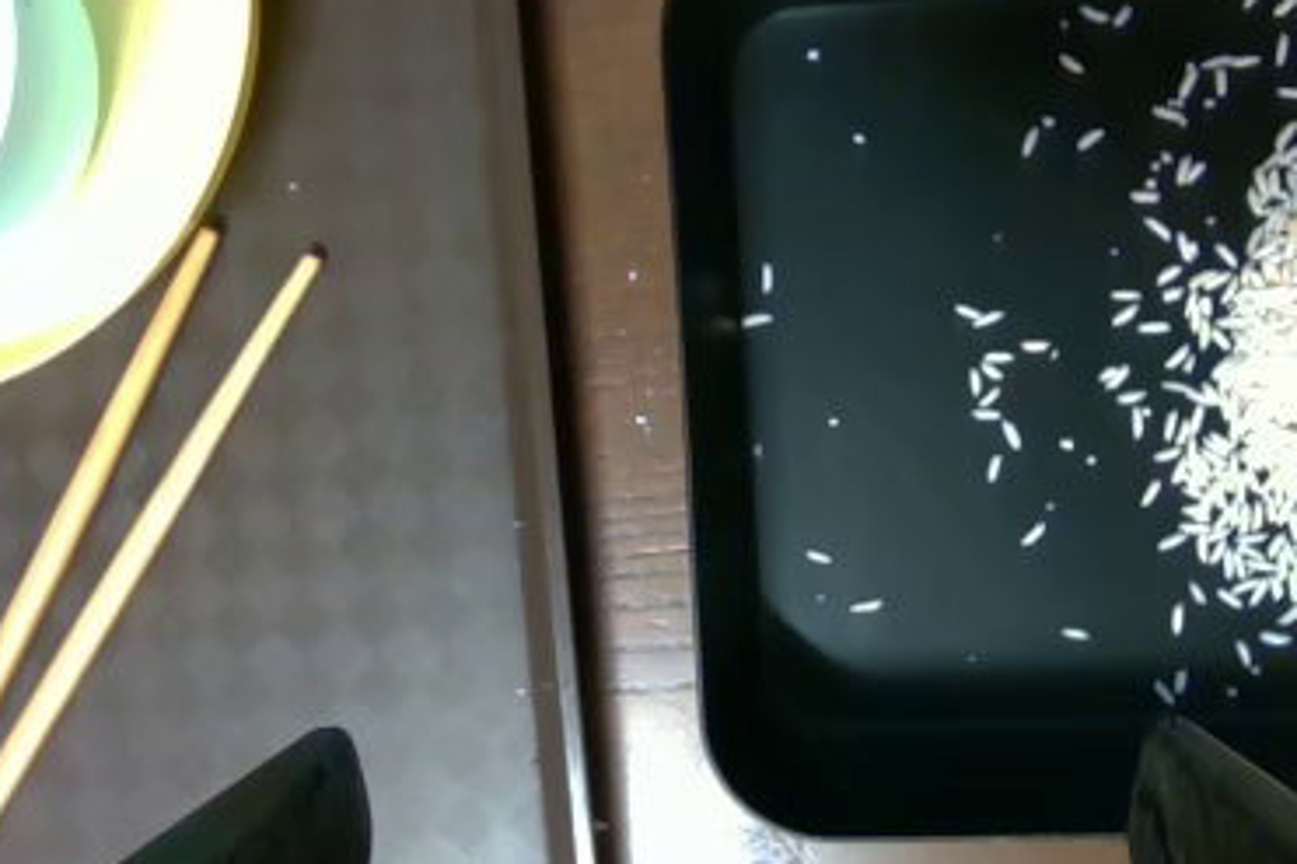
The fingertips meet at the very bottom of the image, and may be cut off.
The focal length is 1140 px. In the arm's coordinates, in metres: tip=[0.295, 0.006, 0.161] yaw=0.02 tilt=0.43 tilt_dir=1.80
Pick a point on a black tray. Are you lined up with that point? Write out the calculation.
Black tray: pixel (921, 715)
Spot straight below the gripper: (801, 548)
Offset right in the image: about 0.028 m
Offset up in the image: about -0.039 m
Image right, in the arm's axes = (cos(yaw), sin(yaw)) = (cos(0.02), sin(0.02)) = (1.000, 0.020)
Image up, in the arm's axes = (-sin(yaw), cos(yaw)) = (-0.020, 1.000)
Move = offset right * image right + offset up * image up = 0.028 * (1.000, 0.020) + (-0.039) * (-0.020, 1.000) = (0.029, -0.038) m
Goal = tip + move = (0.295, 0.006) + (0.029, -0.038) = (0.324, -0.032) m
Length of the move = sqrt(0.029^2 + (-0.038)^2) = 0.048 m
Lined up (within 0.02 m)? 0.048 >= 0.02, so no
